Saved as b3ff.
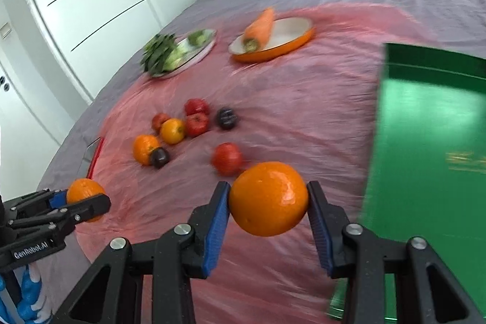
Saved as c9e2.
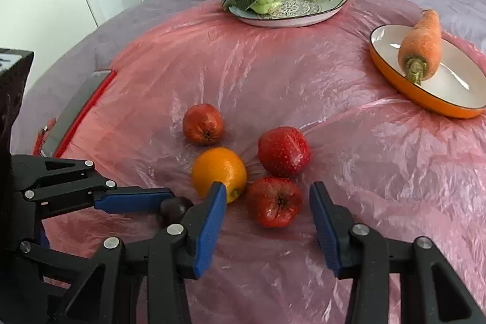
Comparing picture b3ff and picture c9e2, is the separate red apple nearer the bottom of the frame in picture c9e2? yes
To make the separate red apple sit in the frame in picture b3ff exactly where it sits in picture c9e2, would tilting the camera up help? yes
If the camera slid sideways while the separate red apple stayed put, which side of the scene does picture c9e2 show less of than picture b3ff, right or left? right
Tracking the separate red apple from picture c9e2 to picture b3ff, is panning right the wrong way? yes
